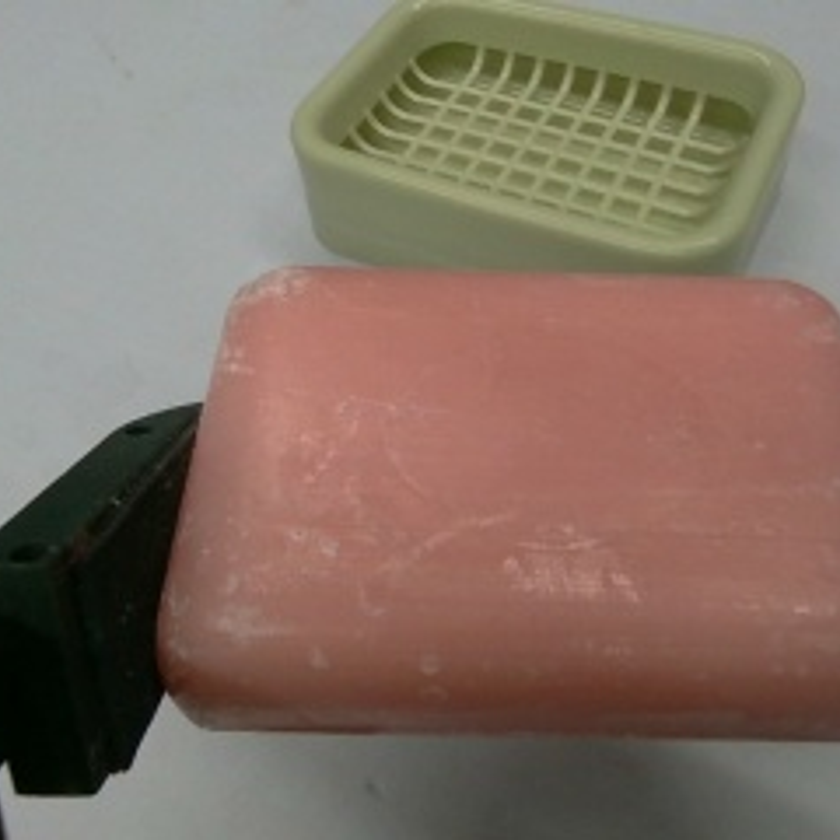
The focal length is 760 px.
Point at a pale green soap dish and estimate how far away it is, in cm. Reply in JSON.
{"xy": [547, 141], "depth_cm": 21.9}
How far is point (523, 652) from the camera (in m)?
0.07
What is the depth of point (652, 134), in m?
0.21
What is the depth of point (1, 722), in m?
0.07
